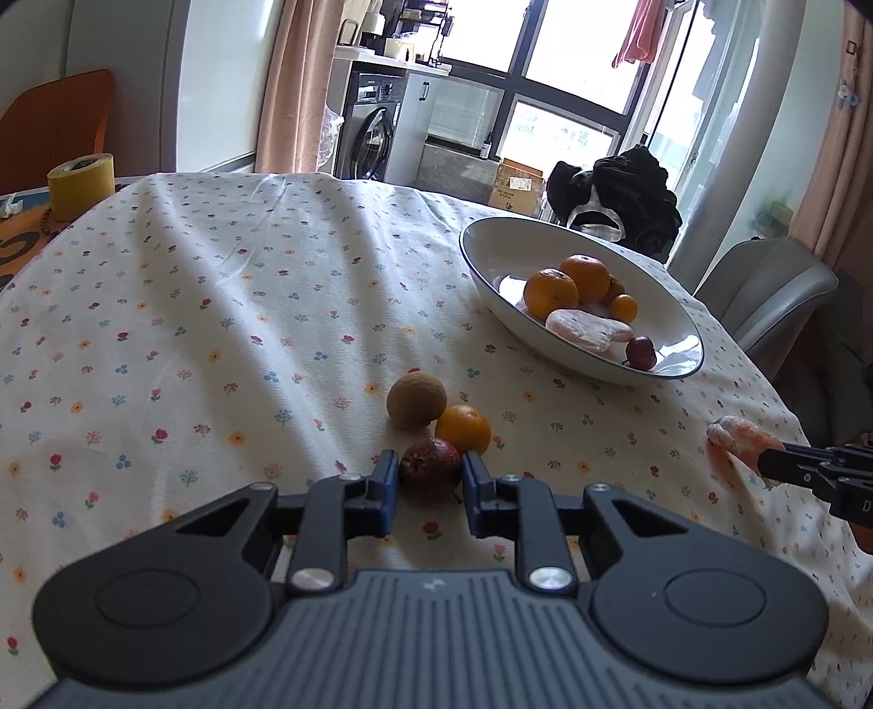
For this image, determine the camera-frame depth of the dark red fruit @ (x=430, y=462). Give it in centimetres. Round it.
15 cm

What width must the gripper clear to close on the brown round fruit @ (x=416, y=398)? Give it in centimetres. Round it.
3 cm

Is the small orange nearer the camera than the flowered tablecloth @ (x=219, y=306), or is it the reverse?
the small orange

